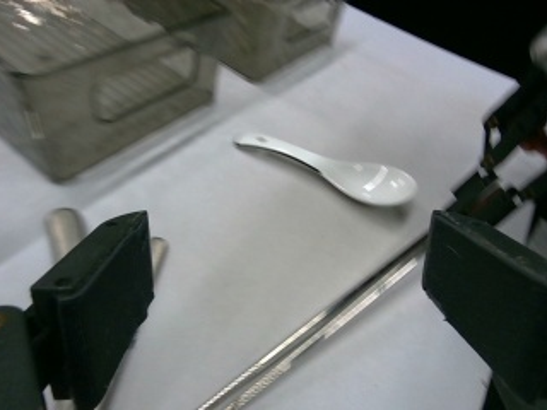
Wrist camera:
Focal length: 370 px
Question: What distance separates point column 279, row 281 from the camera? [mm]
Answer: Point column 279, row 281 is at a depth of 217 mm.

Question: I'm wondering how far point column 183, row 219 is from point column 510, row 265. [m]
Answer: As the crow flies, point column 510, row 265 to point column 183, row 219 is 0.188 m.

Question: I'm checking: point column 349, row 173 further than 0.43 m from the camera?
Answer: No

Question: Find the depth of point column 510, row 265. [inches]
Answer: Point column 510, row 265 has a depth from the camera of 2.8 in.

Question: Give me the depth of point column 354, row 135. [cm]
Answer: Point column 354, row 135 sits 32.7 cm from the camera.

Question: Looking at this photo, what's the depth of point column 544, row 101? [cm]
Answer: The range from the camera to point column 544, row 101 is 18.8 cm.

